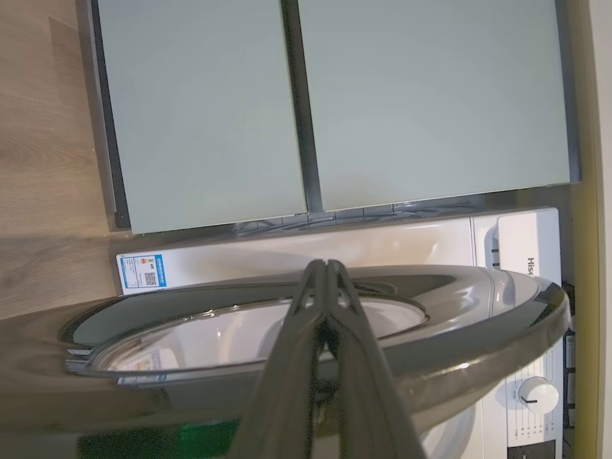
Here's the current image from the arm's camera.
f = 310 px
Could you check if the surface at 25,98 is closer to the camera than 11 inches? No
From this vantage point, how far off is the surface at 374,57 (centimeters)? 46.7 centimeters
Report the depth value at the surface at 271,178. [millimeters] 539 millimeters
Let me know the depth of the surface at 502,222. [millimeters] 441 millimeters
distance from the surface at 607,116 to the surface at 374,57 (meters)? 0.327 meters
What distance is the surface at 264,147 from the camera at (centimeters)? 53.8 centimeters
